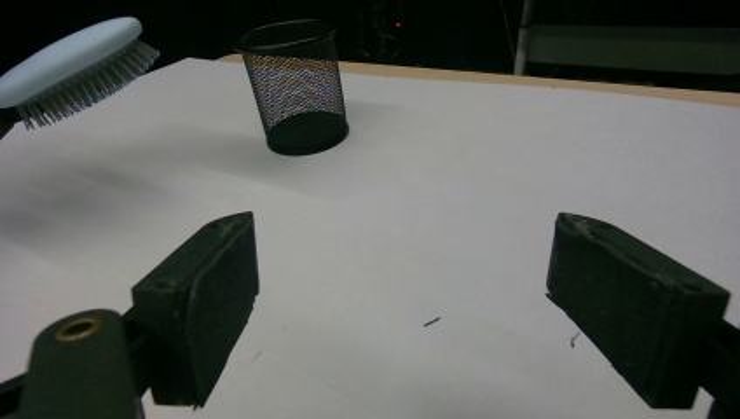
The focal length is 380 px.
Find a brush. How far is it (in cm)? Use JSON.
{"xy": [93, 61], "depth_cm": 27.9}
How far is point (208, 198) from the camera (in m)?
0.313
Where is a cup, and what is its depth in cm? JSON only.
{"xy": [287, 49], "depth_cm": 29.3}
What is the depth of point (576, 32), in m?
1.454
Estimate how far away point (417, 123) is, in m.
0.380
